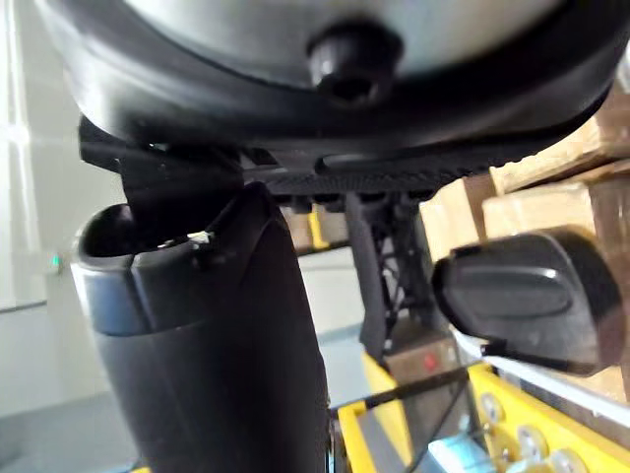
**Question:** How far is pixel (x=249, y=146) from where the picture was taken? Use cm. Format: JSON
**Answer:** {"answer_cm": 6.5}

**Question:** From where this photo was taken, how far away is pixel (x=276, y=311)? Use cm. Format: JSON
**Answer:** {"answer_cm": 8.0}

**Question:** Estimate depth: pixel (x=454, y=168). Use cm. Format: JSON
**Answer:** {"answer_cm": 8.0}

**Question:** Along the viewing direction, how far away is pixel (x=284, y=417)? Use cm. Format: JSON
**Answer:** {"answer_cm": 8.1}

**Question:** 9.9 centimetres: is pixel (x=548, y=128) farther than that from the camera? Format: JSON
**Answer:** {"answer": false}

